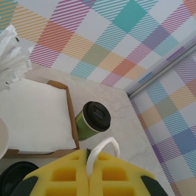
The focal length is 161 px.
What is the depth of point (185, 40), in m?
0.69
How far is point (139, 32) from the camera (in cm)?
58.0
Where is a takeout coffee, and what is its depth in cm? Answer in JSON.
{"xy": [91, 122], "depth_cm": 39.5}
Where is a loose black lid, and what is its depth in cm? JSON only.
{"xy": [12, 184], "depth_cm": 29.7}
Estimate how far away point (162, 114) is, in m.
0.79
